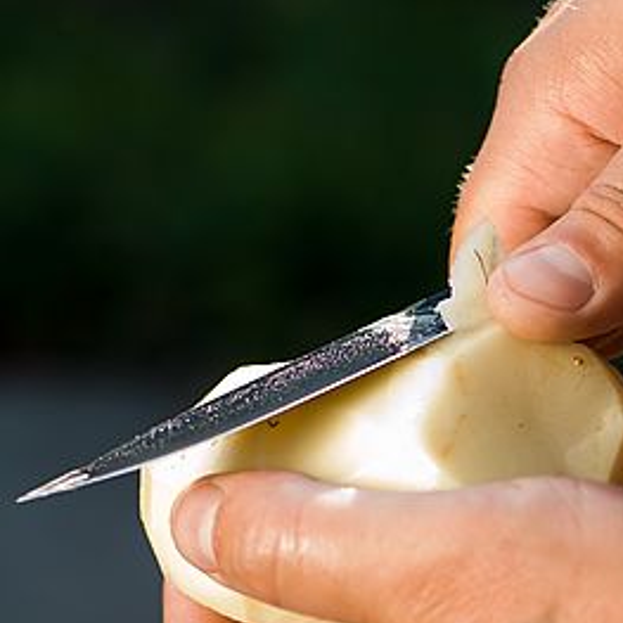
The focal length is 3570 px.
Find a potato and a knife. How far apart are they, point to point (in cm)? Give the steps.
Potato: at (415, 432), depth ≈ 66.3 cm
Knife: at (268, 396), depth ≈ 66.0 cm
Gap in the image plane ≈ 2.8 cm
Depth gap = 66.3 − 66.0 = 0.3 cm
Distance = √(gap in the image plane² + depth gap²) = √(2.8² + 0.3²) = 2.8 cm
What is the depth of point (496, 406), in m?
0.67
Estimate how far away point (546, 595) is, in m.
0.63
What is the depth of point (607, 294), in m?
0.69
